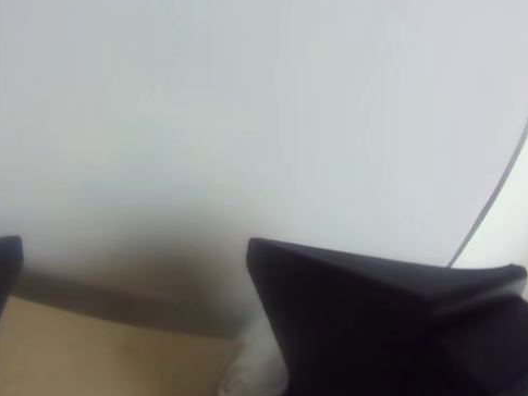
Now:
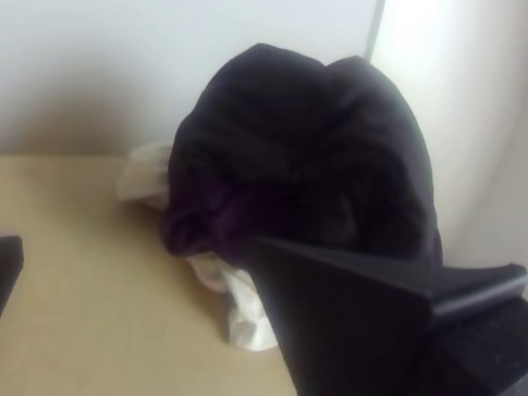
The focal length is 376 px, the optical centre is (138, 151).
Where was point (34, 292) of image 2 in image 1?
out of view
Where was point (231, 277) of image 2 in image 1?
out of view
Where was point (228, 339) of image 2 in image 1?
out of view
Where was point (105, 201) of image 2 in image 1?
out of view
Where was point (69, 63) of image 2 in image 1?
[186, 221]
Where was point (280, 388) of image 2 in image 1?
out of view
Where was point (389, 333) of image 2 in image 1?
on the gripper
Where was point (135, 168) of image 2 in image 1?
[242, 388]
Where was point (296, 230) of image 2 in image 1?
out of view
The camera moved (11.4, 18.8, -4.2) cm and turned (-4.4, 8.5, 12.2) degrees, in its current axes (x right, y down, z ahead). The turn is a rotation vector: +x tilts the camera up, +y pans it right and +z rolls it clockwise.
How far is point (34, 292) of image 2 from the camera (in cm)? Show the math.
Same point in image 1: out of view, so can't triangulate
Depth by eye: about 31.5 cm
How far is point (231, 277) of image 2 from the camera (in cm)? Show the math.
Same point in image 1: out of view, so can't triangulate
Depth by eye: about 31.3 cm
